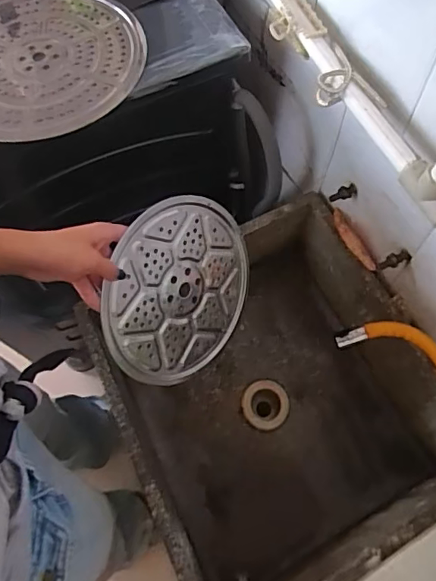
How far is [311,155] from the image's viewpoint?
84.6 cm

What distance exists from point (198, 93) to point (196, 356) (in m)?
0.362

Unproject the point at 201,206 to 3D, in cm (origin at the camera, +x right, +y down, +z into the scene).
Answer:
(-2.0, -10.9, 61.9)

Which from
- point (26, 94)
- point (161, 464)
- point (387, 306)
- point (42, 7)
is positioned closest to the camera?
point (26, 94)

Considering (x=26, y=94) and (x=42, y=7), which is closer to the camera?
(x=26, y=94)

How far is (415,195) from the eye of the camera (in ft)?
1.640

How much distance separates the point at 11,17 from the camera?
665mm

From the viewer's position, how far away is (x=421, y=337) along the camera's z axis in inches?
27.21

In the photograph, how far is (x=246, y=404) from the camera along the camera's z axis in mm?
930

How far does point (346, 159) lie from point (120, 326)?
431 mm

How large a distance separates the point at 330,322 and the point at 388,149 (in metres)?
0.485

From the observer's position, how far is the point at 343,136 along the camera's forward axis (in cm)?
73.0

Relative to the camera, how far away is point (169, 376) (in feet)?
2.124

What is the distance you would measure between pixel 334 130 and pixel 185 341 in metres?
0.393

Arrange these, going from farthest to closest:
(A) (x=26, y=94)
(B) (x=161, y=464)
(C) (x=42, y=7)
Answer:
(B) (x=161, y=464) → (C) (x=42, y=7) → (A) (x=26, y=94)

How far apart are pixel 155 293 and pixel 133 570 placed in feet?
3.084

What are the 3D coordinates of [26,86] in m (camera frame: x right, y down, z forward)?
(-0.246, -0.266, 0.614)

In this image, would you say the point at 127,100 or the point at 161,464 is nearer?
the point at 127,100

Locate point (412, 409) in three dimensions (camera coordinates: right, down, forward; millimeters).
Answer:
(314, 181, 849)

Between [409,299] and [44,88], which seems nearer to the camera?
[44,88]

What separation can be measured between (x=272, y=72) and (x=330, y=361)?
52.3 cm

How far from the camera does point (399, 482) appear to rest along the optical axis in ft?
2.926

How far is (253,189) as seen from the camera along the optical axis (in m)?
0.977
